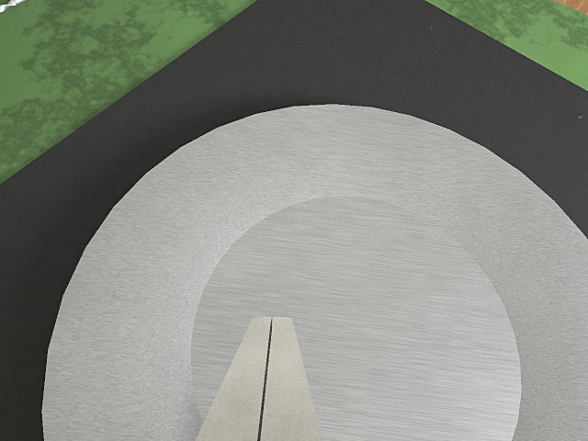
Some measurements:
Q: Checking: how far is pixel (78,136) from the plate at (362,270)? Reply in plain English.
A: The distance from pixel (78,136) to the plate at (362,270) is 6.9 inches.
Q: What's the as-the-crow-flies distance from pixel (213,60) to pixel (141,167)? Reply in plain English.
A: The 3D distance between pixel (213,60) and pixel (141,167) comes to 3.6 inches.
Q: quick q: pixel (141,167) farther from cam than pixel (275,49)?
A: No
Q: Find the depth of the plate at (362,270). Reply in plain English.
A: The estimated depth of the plate at (362,270) from the camera is 8.5 inches.
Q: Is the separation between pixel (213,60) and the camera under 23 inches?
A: Yes
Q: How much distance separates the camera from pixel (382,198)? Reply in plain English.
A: The depth of pixel (382,198) is 9.2 inches.
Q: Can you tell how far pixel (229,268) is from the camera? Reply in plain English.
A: The distance between the lens and pixel (229,268) is 8.2 inches.
